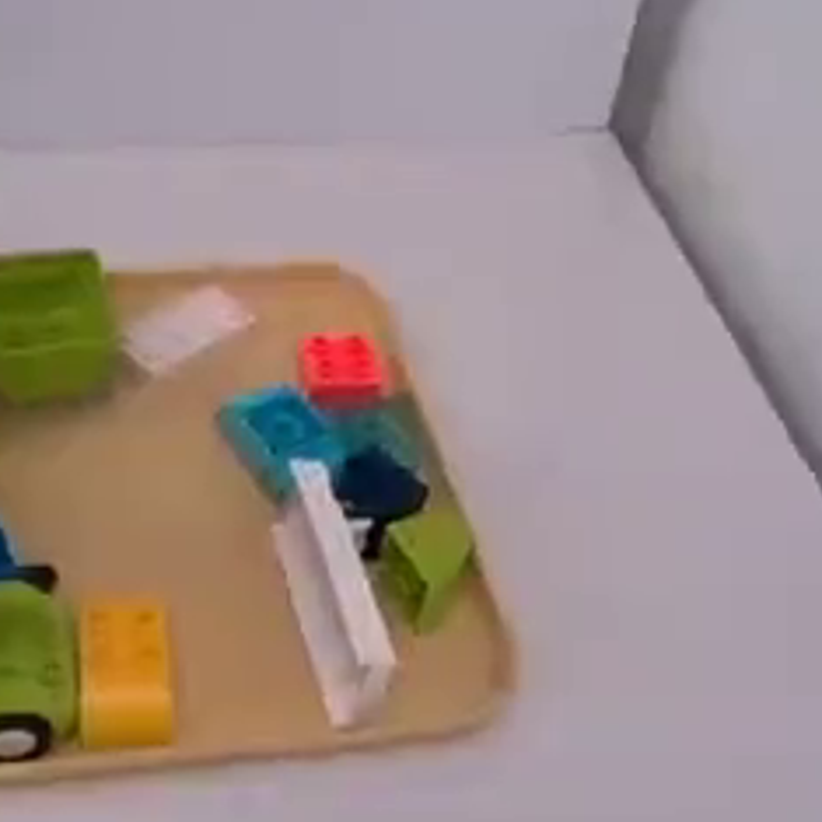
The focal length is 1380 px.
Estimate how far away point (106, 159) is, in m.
0.77
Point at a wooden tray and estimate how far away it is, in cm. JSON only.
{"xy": [124, 491], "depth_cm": 57.7}
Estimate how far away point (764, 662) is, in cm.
53.8
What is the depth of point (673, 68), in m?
0.78
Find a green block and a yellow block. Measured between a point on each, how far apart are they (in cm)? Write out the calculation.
Green block: pixel (36, 341), depth ~ 59.1 cm
Yellow block: pixel (124, 631), depth ~ 50.0 cm
Offset across the image ~ 11.7 cm
Depth offset = 59.1 - 50.0 = 9.1 cm
Distance = sqrt(offset across the image**2 + depth offset**2) = sqrt(11.7**2 + 9.1**2) = 14.8 cm
